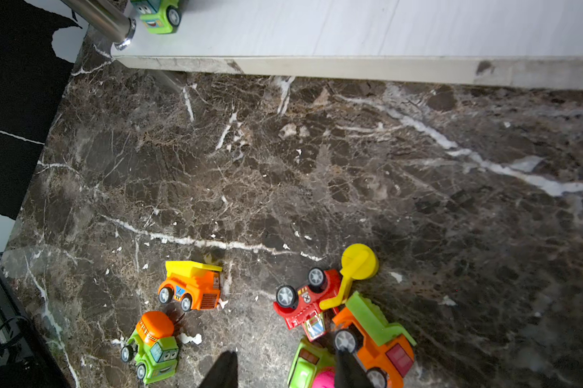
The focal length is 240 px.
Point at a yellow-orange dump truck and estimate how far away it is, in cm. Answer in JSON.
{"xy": [192, 286], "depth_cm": 19.4}
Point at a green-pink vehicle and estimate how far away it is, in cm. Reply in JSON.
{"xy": [308, 373], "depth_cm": 13.9}
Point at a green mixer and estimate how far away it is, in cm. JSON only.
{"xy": [155, 349], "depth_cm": 20.4}
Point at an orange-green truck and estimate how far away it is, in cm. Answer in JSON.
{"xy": [377, 337], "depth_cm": 13.1}
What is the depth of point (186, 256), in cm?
23.9
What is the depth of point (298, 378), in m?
0.142
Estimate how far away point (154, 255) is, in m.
0.260
